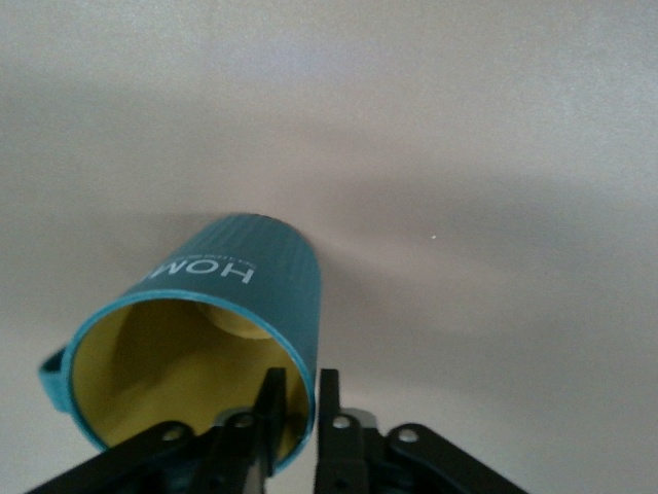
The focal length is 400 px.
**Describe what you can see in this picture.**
A mug with white lettering lies on its side on a plain pale surface, with black gripper fingers at its rim.

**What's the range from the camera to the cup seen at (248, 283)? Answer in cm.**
12.8 centimetres from the camera.

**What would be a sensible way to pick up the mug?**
Grip the rim gently but firmly

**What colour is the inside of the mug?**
Yellow

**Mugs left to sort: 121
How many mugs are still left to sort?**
There are 121 mugs left to sort.

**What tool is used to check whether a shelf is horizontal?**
A spirit level

